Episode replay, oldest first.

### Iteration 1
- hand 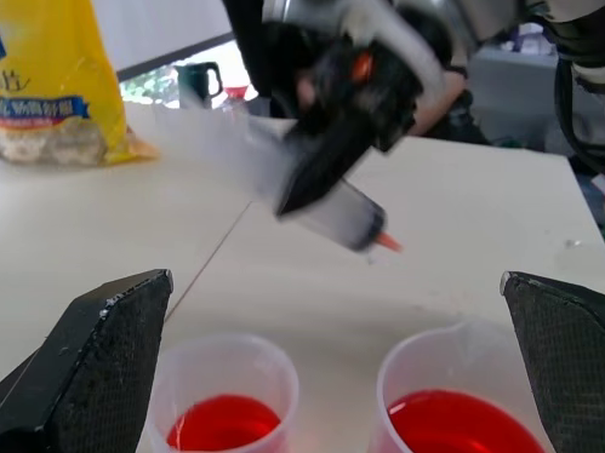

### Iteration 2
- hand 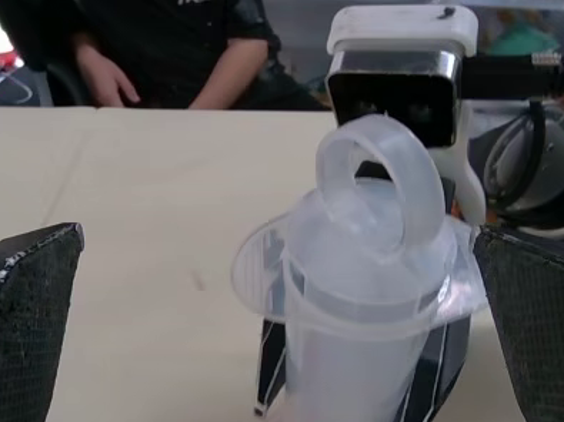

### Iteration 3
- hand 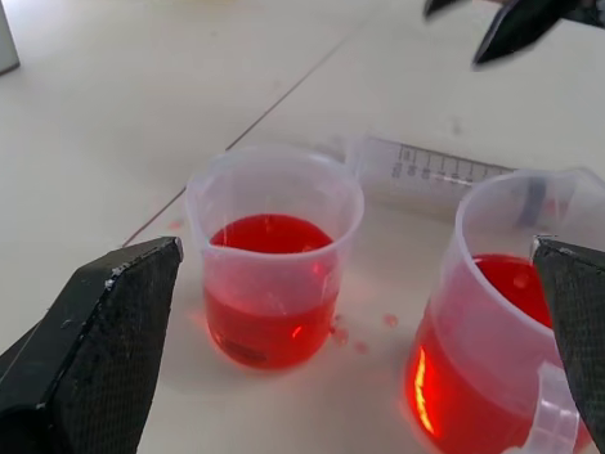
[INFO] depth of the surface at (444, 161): 13.3 inches
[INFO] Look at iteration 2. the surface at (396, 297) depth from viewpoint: 5.8 inches
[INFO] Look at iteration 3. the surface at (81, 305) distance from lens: 2.7 inches
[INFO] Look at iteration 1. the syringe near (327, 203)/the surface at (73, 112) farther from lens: The surface at (73, 112)
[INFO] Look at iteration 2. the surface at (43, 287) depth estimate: 3.1 inches
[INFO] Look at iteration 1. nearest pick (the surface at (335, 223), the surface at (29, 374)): The surface at (29, 374)
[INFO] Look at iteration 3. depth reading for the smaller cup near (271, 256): 7.7 inches
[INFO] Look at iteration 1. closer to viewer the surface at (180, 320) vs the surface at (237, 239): The surface at (180, 320)
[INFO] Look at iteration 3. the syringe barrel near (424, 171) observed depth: 13.3 inches
